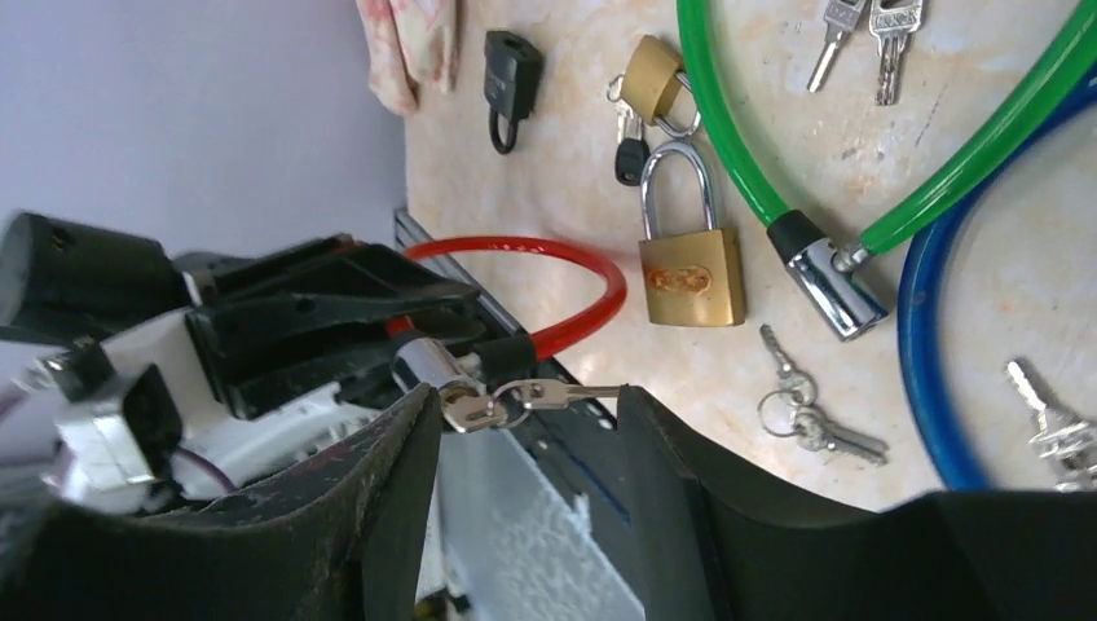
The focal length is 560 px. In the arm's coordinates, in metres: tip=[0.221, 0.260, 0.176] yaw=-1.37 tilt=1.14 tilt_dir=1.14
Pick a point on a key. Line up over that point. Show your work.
Key: at (893, 42)
Going straight down, the gripper lands at: (849, 314)
Gap right in the image ~ -0.010 m, after correcting for the viewing angle (in raw pixels, the point is right of the landing spot)
Gap up in the image ~ 0.100 m
Image right, in the arm's axes = (cos(yaw), sin(yaw)) = (cos(-1.37), sin(-1.37)) = (0.199, -0.980)
Image up, in the arm's axes = (-sin(yaw), cos(yaw)) = (0.980, 0.199)
Move = gap right * image right + gap up * image up = -0.010 * (0.199, -0.980) + 0.100 * (0.980, 0.199) = (0.096, 0.030) m
Goal = tip + move = (0.221, 0.260) + (0.096, 0.030) = (0.317, 0.290) m
Length of the move = sqrt(0.096**2 + 0.030**2) = 0.101 m
Lined up to begin with (within 0.02 m)? 0.101 >= 0.02, so no
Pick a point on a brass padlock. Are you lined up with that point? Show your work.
Brass padlock: at (691, 264)
Going straight down, the gripper lands at: (849, 314)
Gap right in the image ~ -0.091 m
Gap up in the image ~ 0.002 m
Image right, in the arm's axes = (cos(yaw), sin(yaw)) = (cos(-1.37), sin(-1.37)) = (0.199, -0.980)
Image up, in the arm's axes = (-sin(yaw), cos(yaw)) = (0.980, 0.199)
Move = gap right * image right + gap up * image up = -0.091 * (0.199, -0.980) + 0.002 * (0.980, 0.199) = (-0.016, 0.090) m
Goal = tip + move = (0.221, 0.260) + (-0.016, 0.090) = (0.205, 0.350) m
Length of the move = sqrt((-0.016)**2 + 0.090**2) = 0.091 m
Lined up (within 0.02 m)? 0.091 >= 0.02, so no
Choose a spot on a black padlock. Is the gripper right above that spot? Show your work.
Black padlock: at (515, 61)
Going straight down, the gripper lands at: (849, 314)
Gap right in the image ~ -0.260 m
Gap up in the image ~ 0.117 m
Image right, in the arm's axes = (cos(yaw), sin(yaw)) = (cos(-1.37), sin(-1.37)) = (0.199, -0.980)
Image up, in the arm's axes = (-sin(yaw), cos(yaw)) = (0.980, 0.199)
Move = gap right * image right + gap up * image up = -0.260 * (0.199, -0.980) + 0.117 * (0.980, 0.199) = (0.063, 0.278) m
Goal = tip + move = (0.221, 0.260) + (0.063, 0.278) = (0.284, 0.538) m
Length of the move = sqrt(0.063**2 + 0.278**2) = 0.285 m
Lined up (within 0.02 m)? 0.285 >= 0.02, so no
